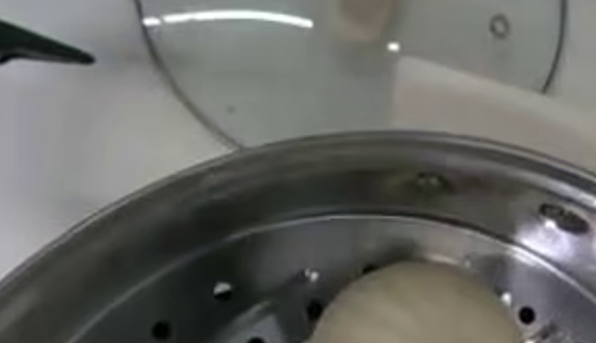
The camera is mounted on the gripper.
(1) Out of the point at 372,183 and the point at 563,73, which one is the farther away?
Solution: the point at 563,73
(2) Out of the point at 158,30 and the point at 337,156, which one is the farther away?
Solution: the point at 158,30
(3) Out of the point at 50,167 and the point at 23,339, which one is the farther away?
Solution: the point at 50,167
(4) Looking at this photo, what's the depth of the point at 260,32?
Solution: approximately 441mm
